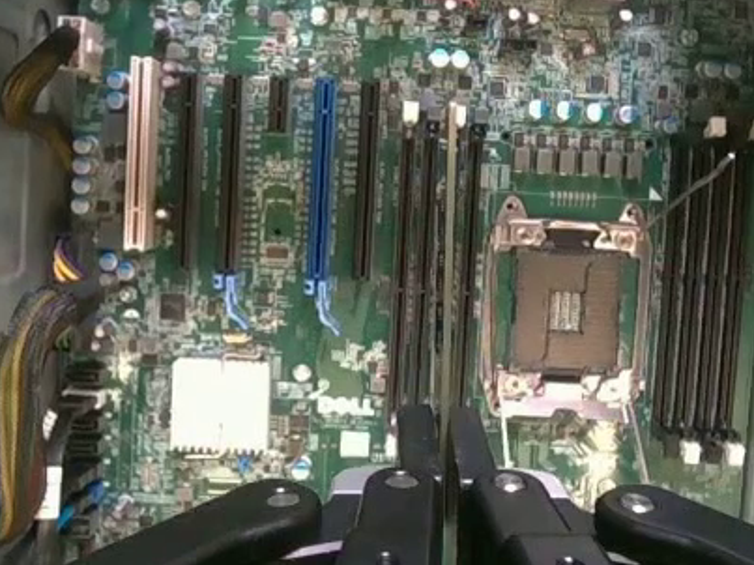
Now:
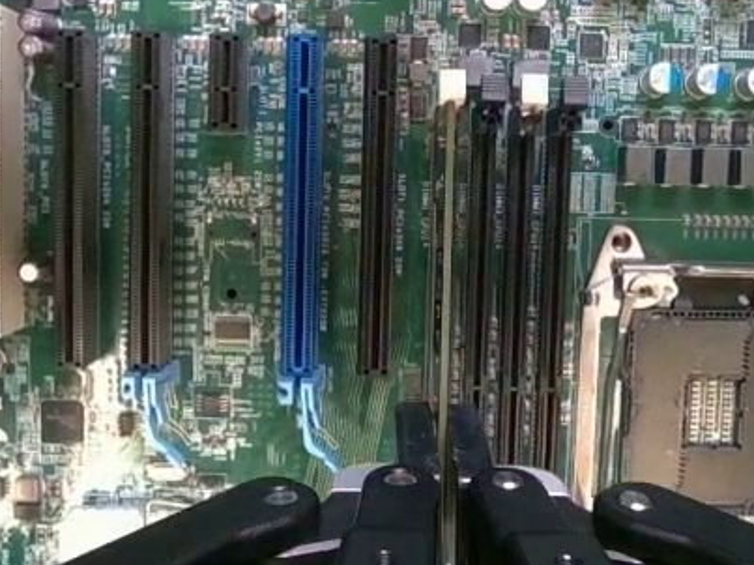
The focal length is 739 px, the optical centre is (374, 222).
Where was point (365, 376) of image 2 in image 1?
[356, 282]
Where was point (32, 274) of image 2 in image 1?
[163, 214]
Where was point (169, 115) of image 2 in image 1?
[243, 123]
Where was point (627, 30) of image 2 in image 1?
[518, 80]
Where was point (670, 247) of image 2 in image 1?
[542, 210]
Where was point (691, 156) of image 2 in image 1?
[553, 156]
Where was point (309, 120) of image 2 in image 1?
[327, 128]
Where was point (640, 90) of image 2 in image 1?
[525, 116]
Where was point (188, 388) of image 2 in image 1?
[249, 288]
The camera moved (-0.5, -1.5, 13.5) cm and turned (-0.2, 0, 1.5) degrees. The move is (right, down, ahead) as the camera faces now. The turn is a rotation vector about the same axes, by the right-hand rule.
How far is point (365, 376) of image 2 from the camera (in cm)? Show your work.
Same point in image 1: (356, 282)
Lens distortion: small
Without the rotation = (356, 282) rotated by (0.2, 0, -1.5) degrees = (358, 280)
Disparity in y = 280 - 376 = -96 px
Pixels from centre = 280 - 222 = 58 px
Depth = (focal length × move down - pixels from centre × move ahead) / disparity = (739 × (-1.5) - 58 × 13.5) / (-96) = (-1108.5 - 783) / (-96) = -1891.5 / (-96) = 19.7 cm
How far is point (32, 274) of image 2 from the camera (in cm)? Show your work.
Same point in image 1: (163, 214)
Lens distortion: small
Without the rotation = (163, 214) rotated by (0.2, 0, -1.5) degrees = (163, 217)
Disparity in x = 163 - 32 = 131 px
Pixels from centre = 163 - 374 = -211 px
Depth = (focal length × move right - pixels from centre × move ahead) / disparity = (739 × (-0.5) - (-211) × 13.5) / 131 = (-369.5 - (-2848.5)) / 131 = 2479 / 131 = 18.9 cm
